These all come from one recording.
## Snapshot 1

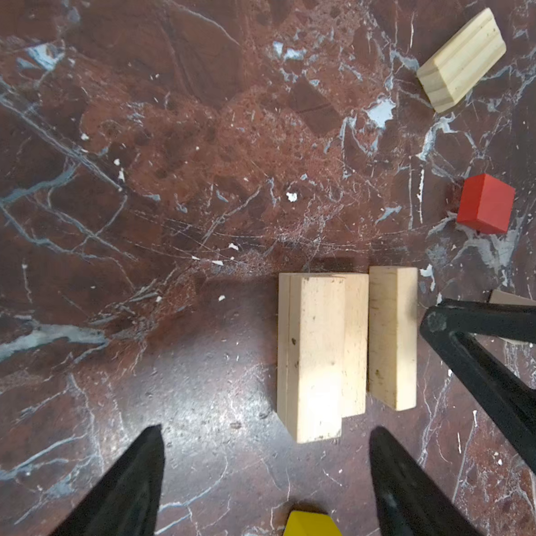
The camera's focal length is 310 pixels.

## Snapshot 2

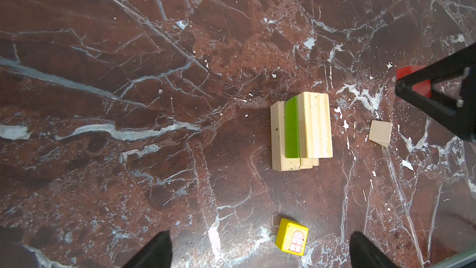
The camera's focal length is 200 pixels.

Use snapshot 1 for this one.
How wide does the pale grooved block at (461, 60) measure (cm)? Close to 3.2 cm.
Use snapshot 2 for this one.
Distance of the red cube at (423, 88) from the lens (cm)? Close to 20.5 cm.
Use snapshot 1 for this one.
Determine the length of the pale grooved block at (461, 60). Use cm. About 6.3 cm, I think.
